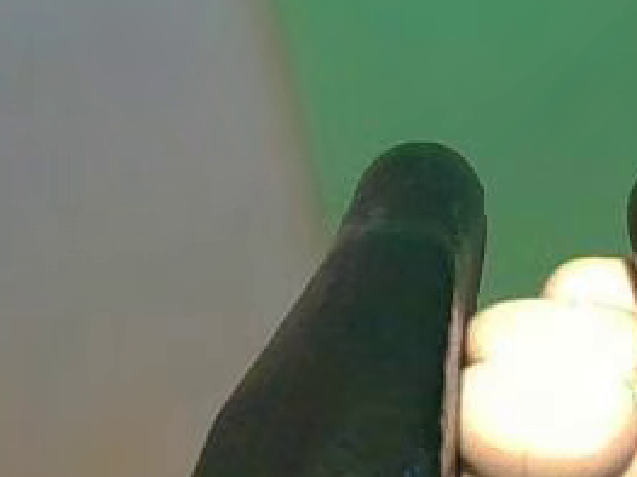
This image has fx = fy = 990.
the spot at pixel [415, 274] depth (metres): 0.073
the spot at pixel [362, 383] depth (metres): 0.063
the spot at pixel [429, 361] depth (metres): 0.066
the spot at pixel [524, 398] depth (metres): 0.073
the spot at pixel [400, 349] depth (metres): 0.066
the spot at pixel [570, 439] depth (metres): 0.070
